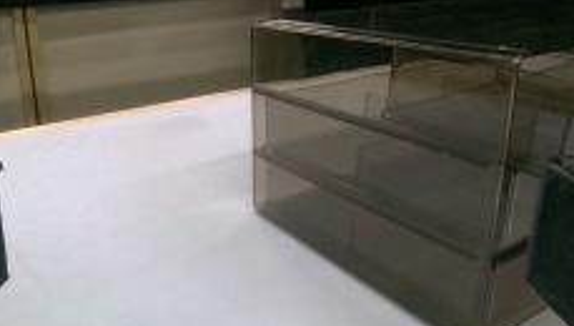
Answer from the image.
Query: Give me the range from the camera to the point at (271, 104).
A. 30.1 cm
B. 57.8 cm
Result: A. 30.1 cm
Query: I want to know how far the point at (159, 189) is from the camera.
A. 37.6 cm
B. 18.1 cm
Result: A. 37.6 cm
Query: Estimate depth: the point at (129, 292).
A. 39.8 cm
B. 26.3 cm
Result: B. 26.3 cm
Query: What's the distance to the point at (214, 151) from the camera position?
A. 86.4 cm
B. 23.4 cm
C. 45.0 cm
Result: C. 45.0 cm
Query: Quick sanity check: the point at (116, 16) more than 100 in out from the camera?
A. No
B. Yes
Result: A. No
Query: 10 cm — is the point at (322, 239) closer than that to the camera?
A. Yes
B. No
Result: B. No
